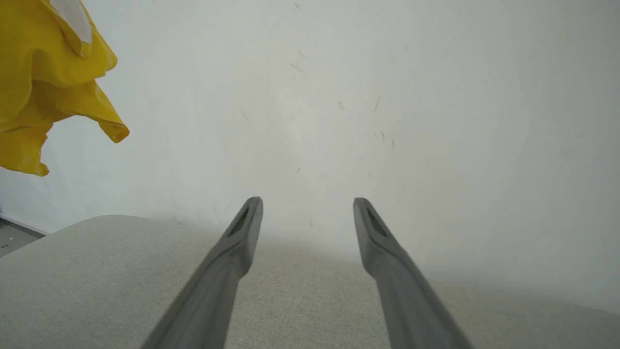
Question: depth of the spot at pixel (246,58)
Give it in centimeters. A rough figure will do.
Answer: Approximately 45 cm.

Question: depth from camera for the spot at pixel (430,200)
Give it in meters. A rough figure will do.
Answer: Approximately 0.42 m.

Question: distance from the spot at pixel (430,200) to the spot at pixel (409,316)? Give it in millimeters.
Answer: Approximately 409 mm.

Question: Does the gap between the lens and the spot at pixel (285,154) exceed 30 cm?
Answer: Yes.

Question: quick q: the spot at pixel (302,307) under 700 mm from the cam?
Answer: Yes.

